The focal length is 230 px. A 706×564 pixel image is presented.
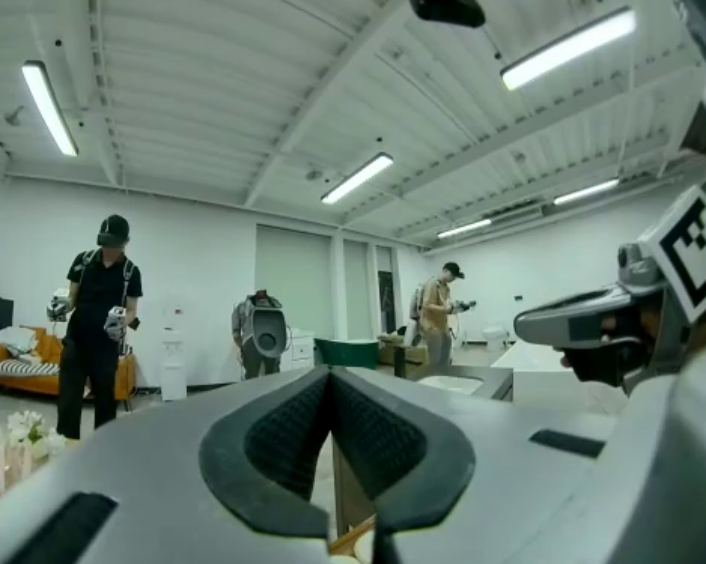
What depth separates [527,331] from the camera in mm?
181

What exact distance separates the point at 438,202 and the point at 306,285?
270.0 centimetres

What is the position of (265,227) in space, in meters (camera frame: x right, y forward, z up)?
(-1.404, 3.425, 0.869)

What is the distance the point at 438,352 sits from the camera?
241.9cm

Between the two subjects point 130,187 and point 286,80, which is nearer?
point 286,80

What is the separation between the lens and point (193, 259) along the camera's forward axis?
257.6 cm

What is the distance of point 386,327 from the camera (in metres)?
4.91

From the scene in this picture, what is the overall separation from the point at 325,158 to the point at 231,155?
3.605ft

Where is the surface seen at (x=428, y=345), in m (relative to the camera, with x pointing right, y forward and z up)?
(0.835, 2.486, -0.704)

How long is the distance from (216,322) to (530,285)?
5.53 metres

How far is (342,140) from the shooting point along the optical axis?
2.11 meters

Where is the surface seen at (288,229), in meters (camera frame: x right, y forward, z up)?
(-1.093, 3.683, 0.893)

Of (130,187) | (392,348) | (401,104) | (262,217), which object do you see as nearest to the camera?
(401,104)

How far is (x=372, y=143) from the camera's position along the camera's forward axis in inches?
85.98

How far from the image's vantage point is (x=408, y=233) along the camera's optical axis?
486.5cm

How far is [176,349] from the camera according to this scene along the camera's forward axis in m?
2.11

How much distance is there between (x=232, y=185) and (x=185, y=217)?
0.80 metres

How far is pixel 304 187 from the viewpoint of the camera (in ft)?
9.75

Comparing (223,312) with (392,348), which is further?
(392,348)

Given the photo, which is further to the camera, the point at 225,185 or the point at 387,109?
the point at 225,185

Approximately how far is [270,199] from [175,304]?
2.04 m

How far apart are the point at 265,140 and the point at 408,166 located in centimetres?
174.4

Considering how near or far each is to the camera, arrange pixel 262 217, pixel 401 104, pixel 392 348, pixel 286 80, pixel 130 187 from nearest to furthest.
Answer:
pixel 286 80
pixel 401 104
pixel 130 187
pixel 262 217
pixel 392 348
